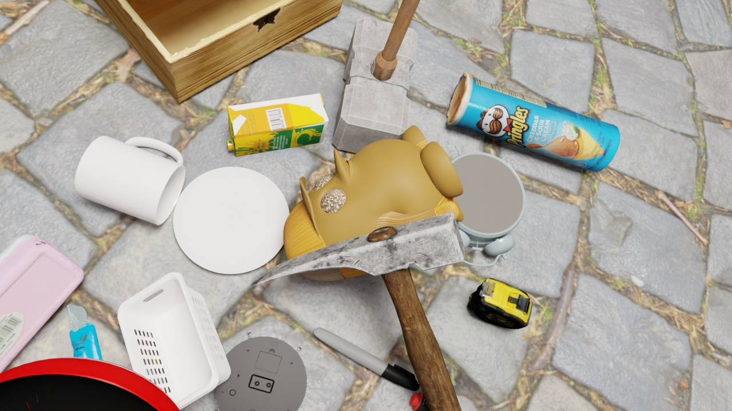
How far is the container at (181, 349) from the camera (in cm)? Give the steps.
Edge pixels: (143, 289), (205, 395)
Real size ~ 12.5 cm
Size in pixels = sqrt((205 - 143)**2 + (395 - 289)**2) = 123 px
Focal length ~ 520 px
Distance from the camera = focal length * real size / size in pixels = 520 * 12.5 / 123 = 52.8 cm
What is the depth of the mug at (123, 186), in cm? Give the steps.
Edge pixels: (82, 155), (181, 191)
Real size ~ 12.1 cm
Size in pixels = sqrt((181 - 82)**2 + (191 - 155)**2) = 105 px
Distance from the camera = focal length * real size / size in pixels = 520 * 12.1 / 105 = 59.9 cm
